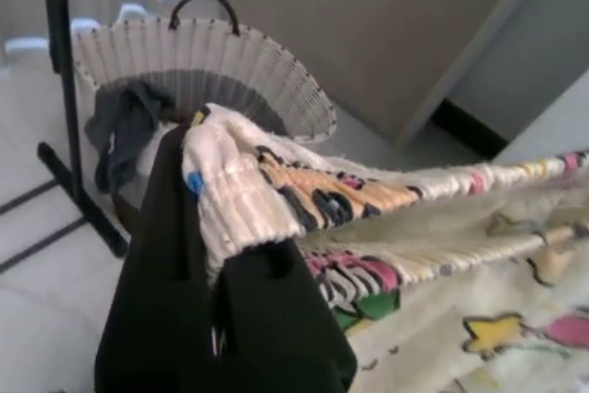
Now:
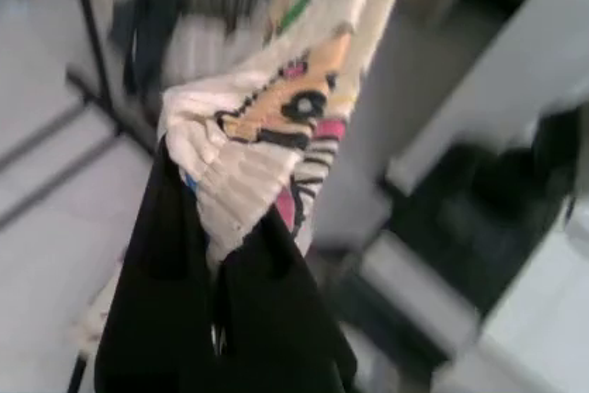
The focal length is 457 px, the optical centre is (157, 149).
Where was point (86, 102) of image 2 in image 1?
[54, 183]
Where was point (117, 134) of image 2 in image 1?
[82, 222]
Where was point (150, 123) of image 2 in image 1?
[117, 216]
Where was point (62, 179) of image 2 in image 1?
[18, 260]
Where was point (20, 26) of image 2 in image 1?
out of view
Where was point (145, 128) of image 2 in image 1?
[113, 221]
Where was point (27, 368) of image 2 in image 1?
out of view
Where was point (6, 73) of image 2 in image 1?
out of view
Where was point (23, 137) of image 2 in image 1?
out of view
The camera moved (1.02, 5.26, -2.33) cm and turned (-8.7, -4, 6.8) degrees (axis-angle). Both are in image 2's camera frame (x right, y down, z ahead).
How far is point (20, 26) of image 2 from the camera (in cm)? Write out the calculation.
Match in image 1: out of view, so can't triangulate
Depth by eye ≈ 142.5 cm
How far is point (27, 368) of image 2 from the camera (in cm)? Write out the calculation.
Match in image 1: out of view, so can't triangulate
Depth by eye ≈ 92.0 cm
